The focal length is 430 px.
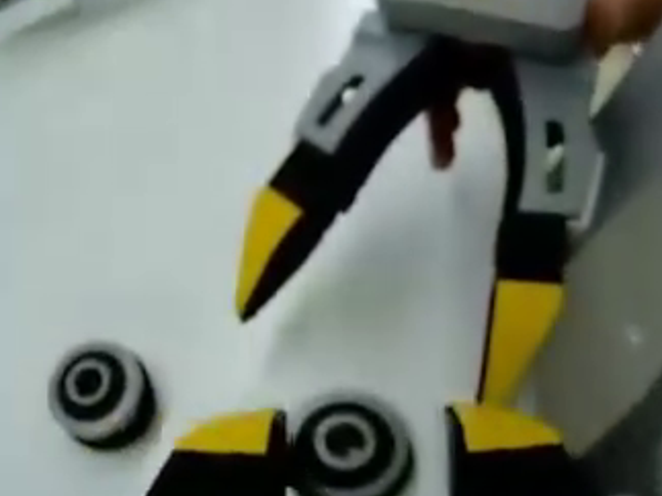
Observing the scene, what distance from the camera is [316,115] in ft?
0.53

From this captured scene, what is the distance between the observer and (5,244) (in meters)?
0.22

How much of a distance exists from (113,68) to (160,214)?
26.9 centimetres

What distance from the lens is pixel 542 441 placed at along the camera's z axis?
84 mm

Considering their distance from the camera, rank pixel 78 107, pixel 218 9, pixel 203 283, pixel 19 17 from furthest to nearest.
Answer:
pixel 19 17 > pixel 218 9 > pixel 78 107 > pixel 203 283

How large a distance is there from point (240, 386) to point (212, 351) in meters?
0.02

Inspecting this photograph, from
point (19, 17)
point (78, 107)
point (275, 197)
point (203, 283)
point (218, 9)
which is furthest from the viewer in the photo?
point (19, 17)

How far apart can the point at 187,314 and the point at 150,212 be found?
8.0 centimetres

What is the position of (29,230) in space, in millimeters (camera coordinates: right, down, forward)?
(-189, -6, 227)

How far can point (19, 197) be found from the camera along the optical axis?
0.815 ft

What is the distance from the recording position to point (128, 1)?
0.62 metres

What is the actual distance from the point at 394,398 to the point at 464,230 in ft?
0.34

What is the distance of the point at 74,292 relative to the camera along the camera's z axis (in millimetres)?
196

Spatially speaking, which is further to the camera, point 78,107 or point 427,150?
point 78,107

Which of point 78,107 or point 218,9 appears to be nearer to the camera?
point 78,107

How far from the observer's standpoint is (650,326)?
152mm

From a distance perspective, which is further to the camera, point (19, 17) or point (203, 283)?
point (19, 17)

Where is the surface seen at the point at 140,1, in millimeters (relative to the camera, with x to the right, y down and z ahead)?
(-342, -419, 621)

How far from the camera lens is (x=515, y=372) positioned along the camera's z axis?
0.12 meters

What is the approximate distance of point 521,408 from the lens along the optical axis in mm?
156

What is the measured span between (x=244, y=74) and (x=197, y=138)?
0.11 m

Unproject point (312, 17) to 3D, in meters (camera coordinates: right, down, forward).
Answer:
(-0.026, -0.286, 0.491)

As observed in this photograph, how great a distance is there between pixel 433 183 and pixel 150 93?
261mm
